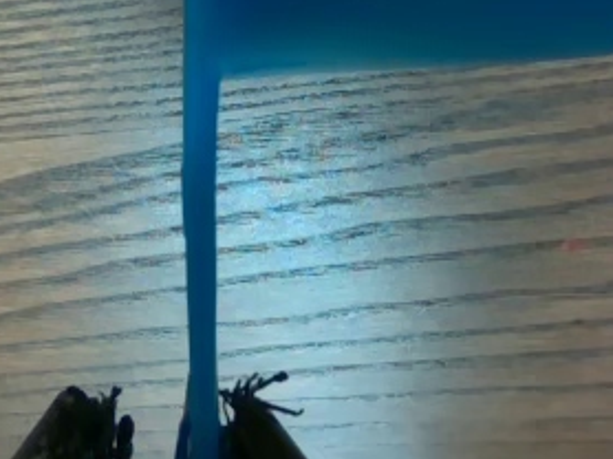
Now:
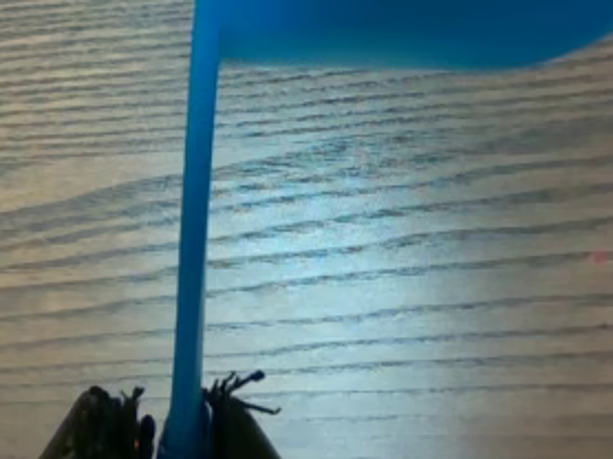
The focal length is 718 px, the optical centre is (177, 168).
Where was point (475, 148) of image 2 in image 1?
[430, 124]
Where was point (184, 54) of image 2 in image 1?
[88, 19]
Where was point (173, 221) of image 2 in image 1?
[91, 215]
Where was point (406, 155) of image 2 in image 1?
[352, 134]
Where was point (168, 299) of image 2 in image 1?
[93, 302]
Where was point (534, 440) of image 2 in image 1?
[503, 445]
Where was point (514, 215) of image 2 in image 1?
[477, 199]
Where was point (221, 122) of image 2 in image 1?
[138, 99]
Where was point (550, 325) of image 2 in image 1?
[518, 322]
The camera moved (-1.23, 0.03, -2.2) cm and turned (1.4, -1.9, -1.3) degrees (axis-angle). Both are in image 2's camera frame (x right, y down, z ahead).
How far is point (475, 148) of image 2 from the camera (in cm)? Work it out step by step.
Match in image 1: (430, 124)
Lens distortion: small
With the camera's turn undone = (430, 124) rotated by (-1.4, 1.9, 1.3) degrees = (458, 147)
Parallax in x = 458 - 475 = -17 px
Pixels from centre = 458 - 177 = 281 px
Depth = (focal length * move right - pixels from centre * move ahead) / parallax = (718 * (-1.23) - 281 * (-2.2)) / (-17) = (-883.14 - (-618.2)) / (-17) = -264.94 / (-17) = 15.6 cm
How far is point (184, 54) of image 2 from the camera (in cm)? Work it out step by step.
Match in image 1: (88, 19)
Lens distortion: small
With the camera's turn undone = (88, 19) rotated by (-1.4, 1.9, 1.3) degrees = (116, 36)
Parallax in x = 116 - 184 = -68 px
Pixels from centre = 116 - 177 = -61 px
Depth = (focal length * move right - pixels from centre * move ahead) / parallax = (718 * (-1.23) - (-61) * (-2.2)) / (-68) = (-883.14 - 134.2) / (-68) = -1017.34 / (-68) = 15.0 cm
